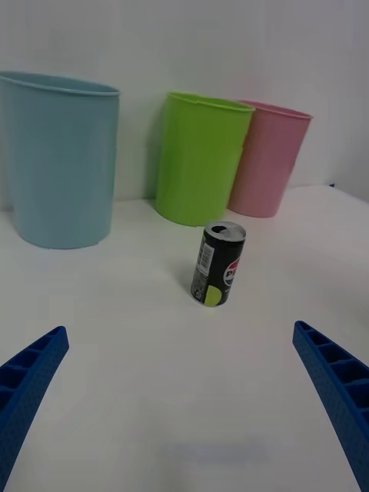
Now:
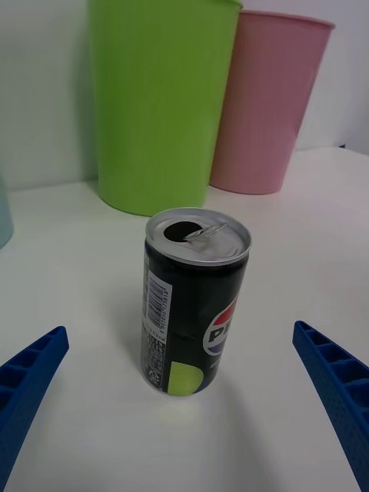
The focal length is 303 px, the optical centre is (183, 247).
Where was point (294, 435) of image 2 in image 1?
[260, 324]
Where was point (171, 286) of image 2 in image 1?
[213, 249]
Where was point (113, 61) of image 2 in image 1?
[180, 137]
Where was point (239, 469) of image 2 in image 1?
[235, 330]
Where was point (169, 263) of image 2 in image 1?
[214, 239]
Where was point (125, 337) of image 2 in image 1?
[181, 282]
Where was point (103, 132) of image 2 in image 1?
[166, 172]
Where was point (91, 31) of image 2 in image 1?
[168, 118]
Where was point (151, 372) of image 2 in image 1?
[197, 292]
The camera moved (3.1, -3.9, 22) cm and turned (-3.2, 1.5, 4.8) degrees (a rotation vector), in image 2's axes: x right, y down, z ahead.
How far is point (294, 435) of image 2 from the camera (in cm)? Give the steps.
In image 1: (260, 324)
Lens distortion: small
Without the rotation = (260, 324) rotated by (3.2, -1.5, -4.8) degrees = (256, 300)
Disparity in y = 300 - 435 = -135 px
Pixels from centre = 300 - 247 = 53 px
Depth = (focal length * move down - pixels from centre * move ahead) / disparity = (303 * (-3.9) - 53 * 22) / (-135) = (-1181.7 - 1166) / (-135) = -2347.7 / (-135) = 17.4 cm
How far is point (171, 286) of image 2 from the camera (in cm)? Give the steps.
In image 1: (213, 249)
Lens distortion: small
Without the rotation = (213, 249) rotated by (3.2, -1.5, -4.8) degrees = (204, 230)
Disparity in y = 230 - 286 = -56 px
Pixels from centre = 230 - 247 = -17 px
Depth = (focal length * move down - pixels from centre * move ahead) / disparity = (303 * (-3.9) - (-17) * 22) / (-56) = (-1181.7 - (-374)) / (-56) = -807.7 / (-56) = 14.4 cm
